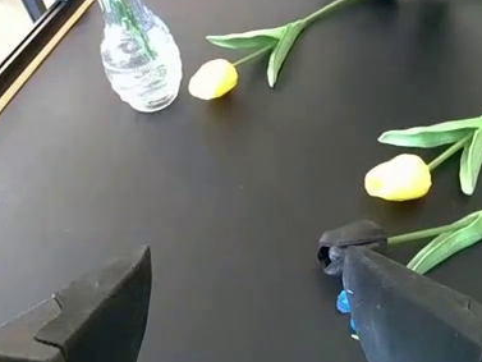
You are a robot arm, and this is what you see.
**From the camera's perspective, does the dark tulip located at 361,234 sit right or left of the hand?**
right

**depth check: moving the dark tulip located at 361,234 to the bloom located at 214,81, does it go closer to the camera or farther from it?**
farther

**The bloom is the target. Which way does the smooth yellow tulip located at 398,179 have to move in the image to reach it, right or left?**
left

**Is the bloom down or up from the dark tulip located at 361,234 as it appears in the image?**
up

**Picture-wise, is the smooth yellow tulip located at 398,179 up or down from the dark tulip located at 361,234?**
up

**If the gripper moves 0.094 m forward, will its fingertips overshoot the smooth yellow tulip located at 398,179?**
Nope.

